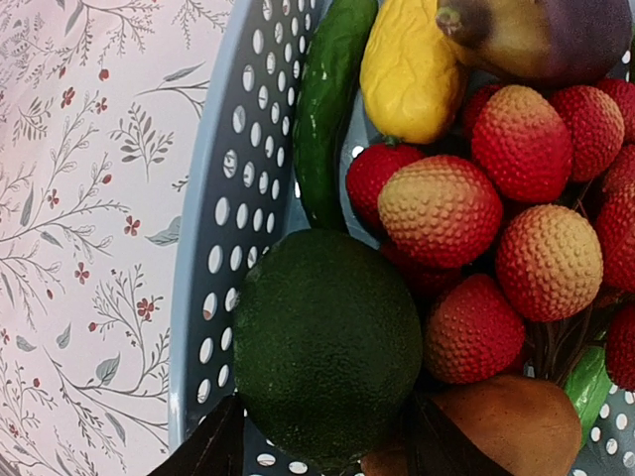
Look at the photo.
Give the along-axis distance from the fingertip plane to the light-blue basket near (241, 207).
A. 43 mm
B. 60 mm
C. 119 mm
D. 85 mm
A. 43 mm
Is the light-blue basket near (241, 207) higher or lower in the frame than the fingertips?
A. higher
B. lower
A. higher
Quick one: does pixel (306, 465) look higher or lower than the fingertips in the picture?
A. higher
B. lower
B. lower
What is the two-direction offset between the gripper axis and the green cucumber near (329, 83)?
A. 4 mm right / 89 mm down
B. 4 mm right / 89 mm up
B. 4 mm right / 89 mm up
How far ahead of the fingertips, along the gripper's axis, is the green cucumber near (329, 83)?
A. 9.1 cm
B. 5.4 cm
A. 9.1 cm
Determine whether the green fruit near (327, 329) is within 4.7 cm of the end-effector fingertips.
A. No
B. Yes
B. Yes
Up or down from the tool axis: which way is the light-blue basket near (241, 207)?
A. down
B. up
B. up
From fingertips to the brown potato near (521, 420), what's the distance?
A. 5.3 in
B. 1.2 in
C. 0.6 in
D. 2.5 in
D. 2.5 in
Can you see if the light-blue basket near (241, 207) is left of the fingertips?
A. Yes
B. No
A. Yes
